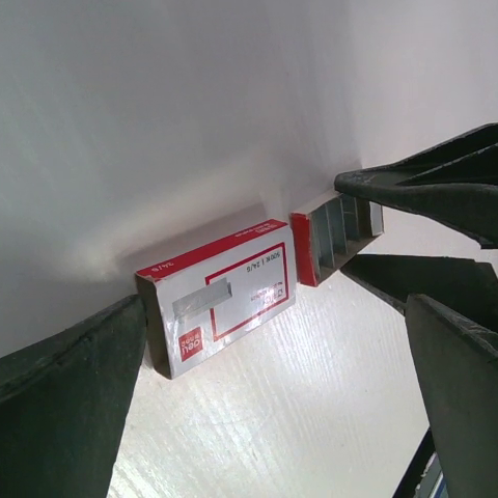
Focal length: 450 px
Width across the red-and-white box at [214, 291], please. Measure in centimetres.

About 3.9 cm.

